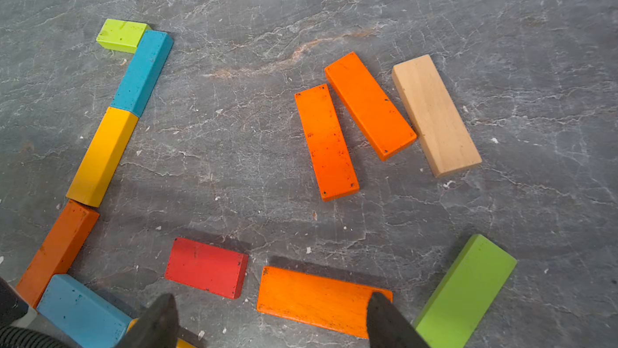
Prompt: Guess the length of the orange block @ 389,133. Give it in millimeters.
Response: 90 mm

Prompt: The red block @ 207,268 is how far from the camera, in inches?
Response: 8.9 in

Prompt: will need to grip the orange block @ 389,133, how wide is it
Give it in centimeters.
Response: 3.2 cm

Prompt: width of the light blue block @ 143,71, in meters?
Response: 0.034 m

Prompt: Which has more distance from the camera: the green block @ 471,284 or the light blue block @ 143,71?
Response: the light blue block

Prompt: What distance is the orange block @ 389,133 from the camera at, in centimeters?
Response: 22.9 cm

